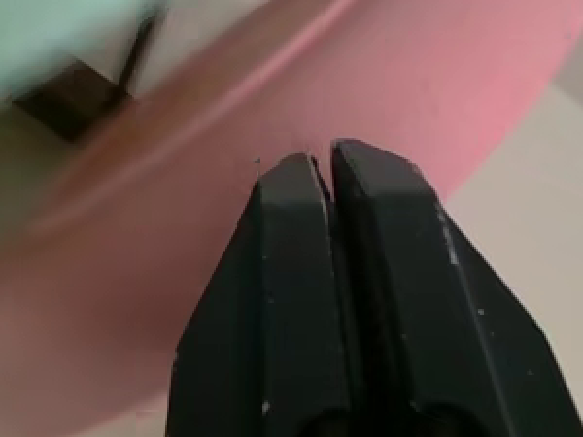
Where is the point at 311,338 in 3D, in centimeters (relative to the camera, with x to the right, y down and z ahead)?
(0.2, 1.0, 6.4)

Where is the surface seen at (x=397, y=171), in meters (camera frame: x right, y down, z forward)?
(0.011, -0.005, 0.084)

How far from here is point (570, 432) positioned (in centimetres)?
6.3

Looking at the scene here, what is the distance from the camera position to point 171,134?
12.8cm

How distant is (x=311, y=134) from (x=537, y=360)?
5.9 cm

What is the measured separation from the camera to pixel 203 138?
0.122m

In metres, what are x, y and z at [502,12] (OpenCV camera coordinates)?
(0.035, -0.034, 0.126)

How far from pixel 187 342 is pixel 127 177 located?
64 millimetres

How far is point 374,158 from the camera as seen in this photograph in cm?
9.0

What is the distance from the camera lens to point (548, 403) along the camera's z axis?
6.4cm

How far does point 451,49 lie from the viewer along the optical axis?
12.0 centimetres

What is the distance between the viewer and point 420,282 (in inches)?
2.68

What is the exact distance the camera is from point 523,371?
6.5cm

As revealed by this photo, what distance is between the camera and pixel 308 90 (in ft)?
0.396
